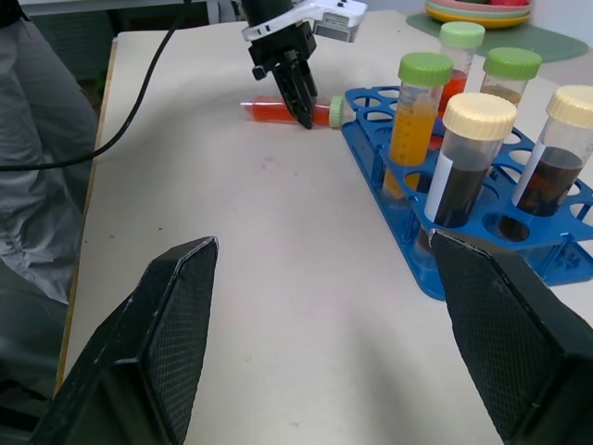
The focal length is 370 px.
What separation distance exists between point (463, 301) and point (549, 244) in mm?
184

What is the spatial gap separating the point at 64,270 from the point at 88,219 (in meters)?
0.62

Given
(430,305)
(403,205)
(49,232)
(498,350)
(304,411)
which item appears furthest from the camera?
(49,232)

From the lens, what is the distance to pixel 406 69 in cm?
24.5

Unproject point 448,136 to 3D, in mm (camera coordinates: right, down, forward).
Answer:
(87, -47, 202)

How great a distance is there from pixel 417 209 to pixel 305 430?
0.494 feet

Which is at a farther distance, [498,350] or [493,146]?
[493,146]

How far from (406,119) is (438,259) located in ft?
0.63

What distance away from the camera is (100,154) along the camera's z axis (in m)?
0.37

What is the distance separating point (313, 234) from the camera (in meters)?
0.29

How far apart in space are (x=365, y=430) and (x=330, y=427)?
17 mm

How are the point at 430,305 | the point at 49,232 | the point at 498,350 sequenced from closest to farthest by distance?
the point at 498,350 < the point at 430,305 < the point at 49,232

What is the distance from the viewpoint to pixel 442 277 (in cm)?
9.8

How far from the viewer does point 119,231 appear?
29.1 cm

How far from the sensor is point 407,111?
26.1cm

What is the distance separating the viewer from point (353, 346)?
0.700 feet

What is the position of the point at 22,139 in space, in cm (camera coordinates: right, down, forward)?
(-51.2, -15.6, 69.1)

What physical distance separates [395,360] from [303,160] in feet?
0.70

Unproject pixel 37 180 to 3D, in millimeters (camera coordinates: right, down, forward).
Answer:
(-516, -84, 737)

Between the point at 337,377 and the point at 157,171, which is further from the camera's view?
the point at 157,171

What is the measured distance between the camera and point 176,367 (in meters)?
0.07

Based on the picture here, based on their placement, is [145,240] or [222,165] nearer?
[145,240]

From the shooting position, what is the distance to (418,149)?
277 millimetres
